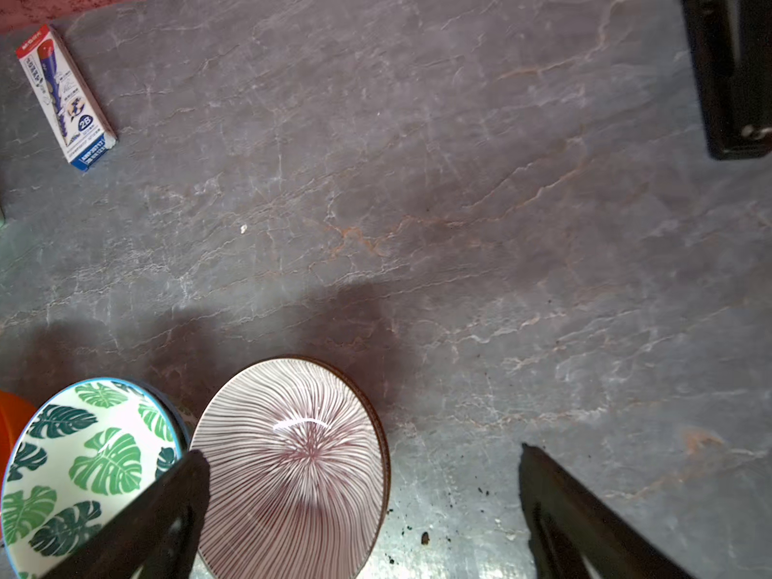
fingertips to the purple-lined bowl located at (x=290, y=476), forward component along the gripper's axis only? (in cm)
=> 6.3 centimetres
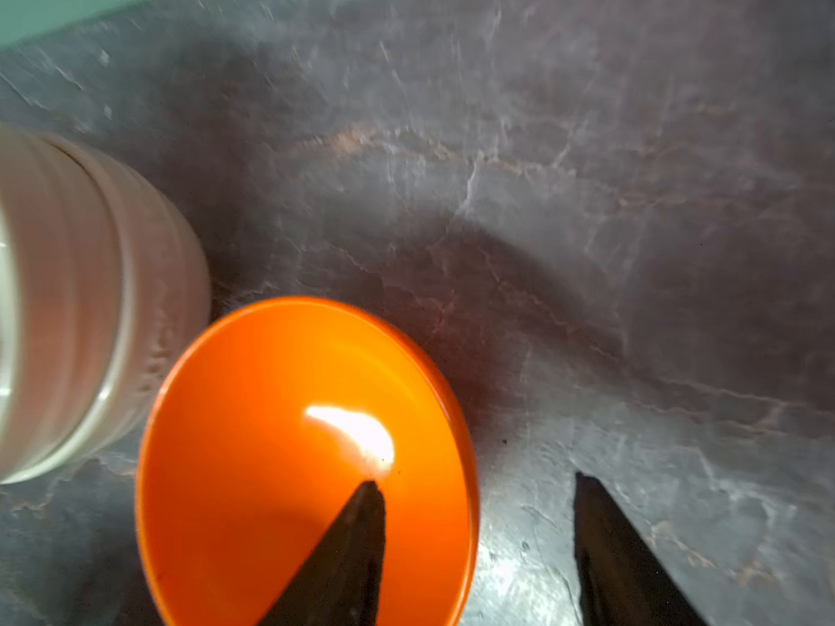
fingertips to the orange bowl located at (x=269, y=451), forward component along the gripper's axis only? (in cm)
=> 4.5 centimetres
